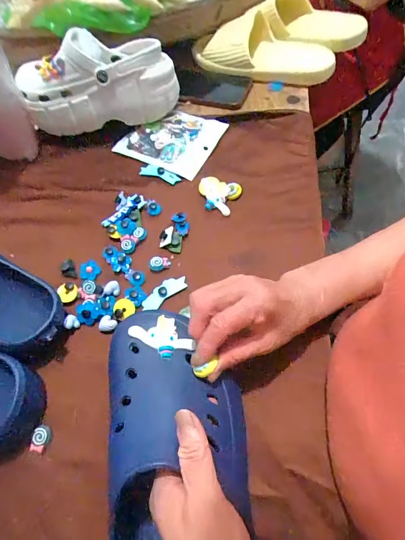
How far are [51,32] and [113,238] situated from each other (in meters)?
0.345

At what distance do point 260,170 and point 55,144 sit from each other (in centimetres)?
34.0

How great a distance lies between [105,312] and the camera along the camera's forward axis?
39.3 cm

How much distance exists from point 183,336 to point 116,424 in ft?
0.298

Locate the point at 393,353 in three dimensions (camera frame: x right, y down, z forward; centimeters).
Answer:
(12.5, 5.5, 22.4)

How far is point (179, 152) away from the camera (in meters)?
0.506

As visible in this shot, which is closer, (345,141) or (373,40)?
(373,40)

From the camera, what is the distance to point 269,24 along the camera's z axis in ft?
2.041

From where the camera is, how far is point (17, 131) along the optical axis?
0.520 m

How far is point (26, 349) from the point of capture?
361mm

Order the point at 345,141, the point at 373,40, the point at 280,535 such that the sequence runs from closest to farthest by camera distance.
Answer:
1. the point at 280,535
2. the point at 373,40
3. the point at 345,141

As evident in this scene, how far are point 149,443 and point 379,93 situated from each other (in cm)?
91.5

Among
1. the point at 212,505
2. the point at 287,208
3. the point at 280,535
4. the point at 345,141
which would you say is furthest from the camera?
the point at 345,141

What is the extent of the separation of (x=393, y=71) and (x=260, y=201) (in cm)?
57.7

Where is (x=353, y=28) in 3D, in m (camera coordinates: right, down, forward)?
(0.261, -0.417, 0.592)

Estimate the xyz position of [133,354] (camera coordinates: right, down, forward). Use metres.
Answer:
(-0.062, 0.077, 0.310)

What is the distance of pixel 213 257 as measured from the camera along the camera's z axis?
490 millimetres

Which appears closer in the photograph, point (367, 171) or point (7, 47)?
point (7, 47)

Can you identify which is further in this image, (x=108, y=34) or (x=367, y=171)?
(x=367, y=171)

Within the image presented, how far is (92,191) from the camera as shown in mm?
494

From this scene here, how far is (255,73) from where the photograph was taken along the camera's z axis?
1.889 ft

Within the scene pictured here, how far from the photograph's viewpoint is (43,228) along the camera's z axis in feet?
1.529

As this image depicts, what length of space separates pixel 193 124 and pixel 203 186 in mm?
127
